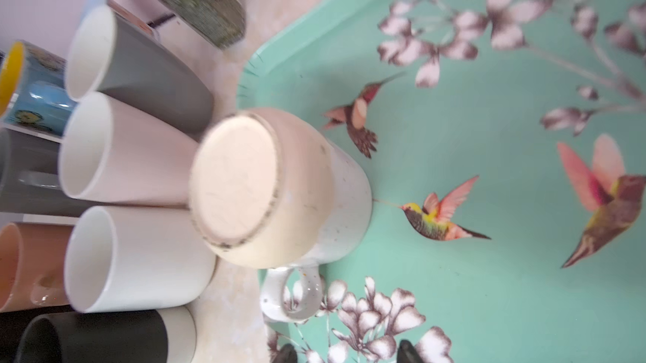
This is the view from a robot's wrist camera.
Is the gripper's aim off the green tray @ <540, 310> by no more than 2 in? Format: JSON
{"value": false}

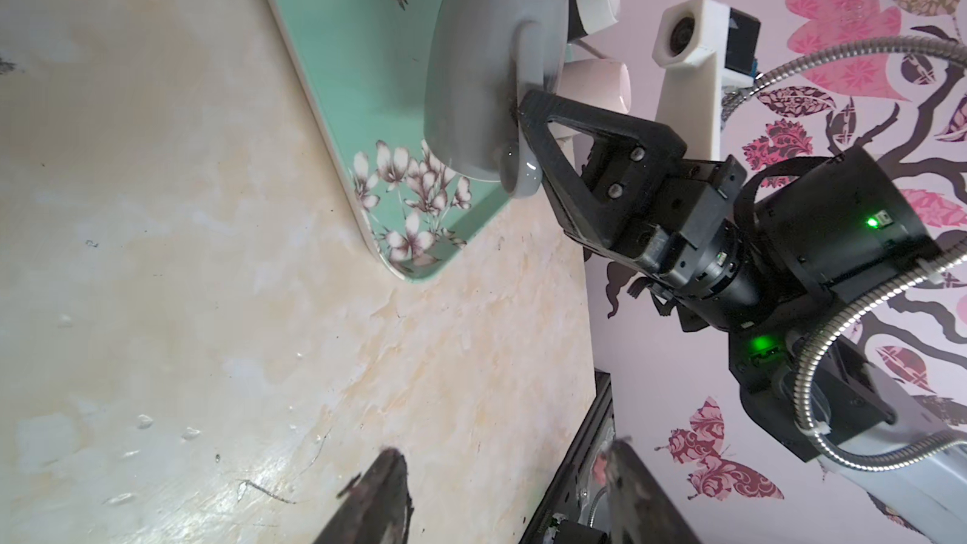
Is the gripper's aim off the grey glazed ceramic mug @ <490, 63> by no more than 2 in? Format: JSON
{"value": false}

